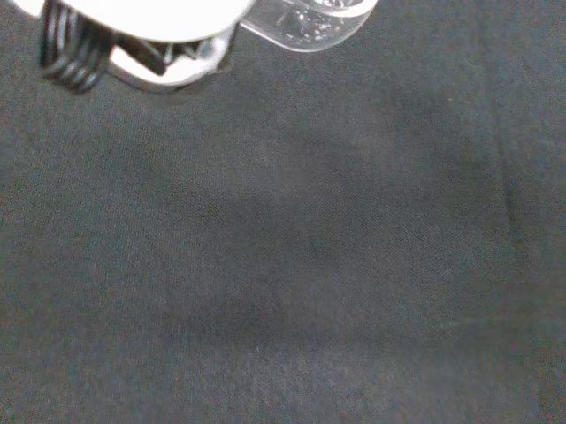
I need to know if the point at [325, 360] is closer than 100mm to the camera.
nope
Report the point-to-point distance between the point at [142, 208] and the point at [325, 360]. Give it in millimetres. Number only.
75
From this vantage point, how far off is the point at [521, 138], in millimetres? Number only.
215
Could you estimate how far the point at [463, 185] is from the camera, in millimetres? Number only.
201
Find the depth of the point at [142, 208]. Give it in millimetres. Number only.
173
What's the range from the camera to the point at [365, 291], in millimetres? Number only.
177
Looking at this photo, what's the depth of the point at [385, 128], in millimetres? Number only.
203
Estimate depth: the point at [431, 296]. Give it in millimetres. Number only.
181
